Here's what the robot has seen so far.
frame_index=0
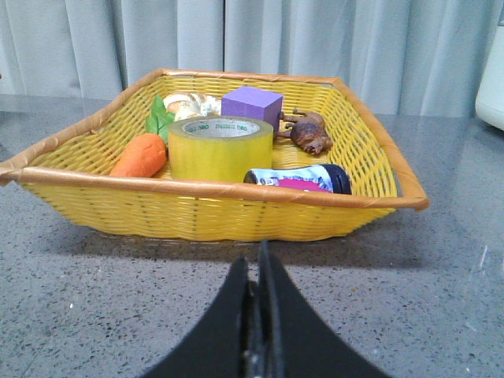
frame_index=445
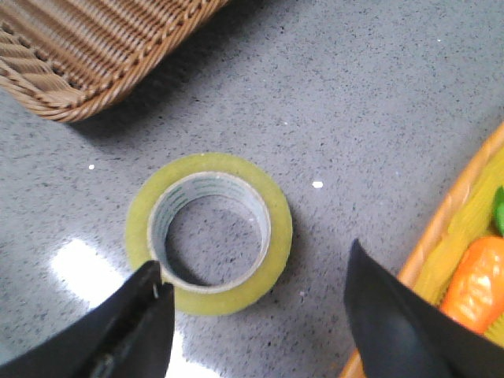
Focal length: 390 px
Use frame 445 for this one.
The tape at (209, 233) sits 19.2cm from the gripper's fingertips.
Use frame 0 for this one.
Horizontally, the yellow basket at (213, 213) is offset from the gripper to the left.
